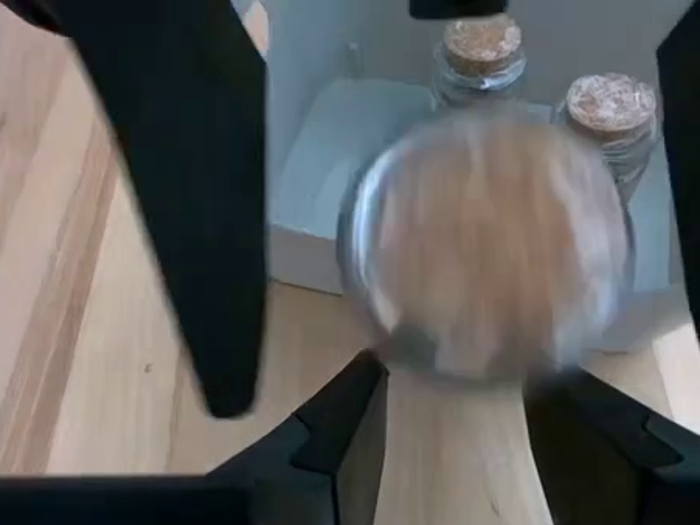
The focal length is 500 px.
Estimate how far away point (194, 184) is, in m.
0.07
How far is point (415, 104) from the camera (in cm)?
26.1
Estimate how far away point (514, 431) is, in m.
0.19
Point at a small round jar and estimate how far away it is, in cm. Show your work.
Position in the image: (477, 53)
Endpoints: (435, 66), (523, 55)
Span in pixels = sqrt((523 - 435)**2 + (66 - 55)**2) = 89 px
Physical span ~ 3.4 cm
Distance = focal length * physical span / span in pixels = 500 * 3.4 / 89 = 19.1 cm
